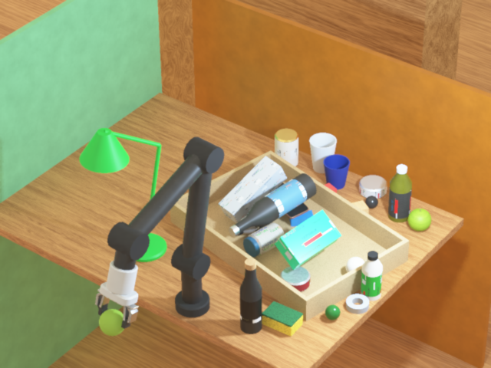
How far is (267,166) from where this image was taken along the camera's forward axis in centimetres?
460.6

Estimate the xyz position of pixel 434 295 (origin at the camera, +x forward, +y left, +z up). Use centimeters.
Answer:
(517.0, -63.5, -37.5)

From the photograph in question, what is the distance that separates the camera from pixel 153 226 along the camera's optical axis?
12.976ft

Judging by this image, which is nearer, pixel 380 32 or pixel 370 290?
pixel 370 290

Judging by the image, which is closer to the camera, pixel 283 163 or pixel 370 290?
pixel 370 290

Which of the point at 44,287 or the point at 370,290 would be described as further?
the point at 44,287

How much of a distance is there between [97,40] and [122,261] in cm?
110.1

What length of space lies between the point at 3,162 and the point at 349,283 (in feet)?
3.701

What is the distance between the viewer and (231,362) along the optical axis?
17.221 ft

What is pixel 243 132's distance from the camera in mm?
5000

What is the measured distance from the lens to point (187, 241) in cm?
415.3

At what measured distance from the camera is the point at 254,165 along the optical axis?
15.572 feet

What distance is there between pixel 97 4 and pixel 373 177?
1001 mm

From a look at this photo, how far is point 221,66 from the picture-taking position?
17.259 ft

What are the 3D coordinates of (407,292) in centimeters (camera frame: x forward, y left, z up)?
(524.4, -55.2, -36.9)

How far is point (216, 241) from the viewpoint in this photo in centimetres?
445.6

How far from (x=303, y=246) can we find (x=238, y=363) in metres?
1.017
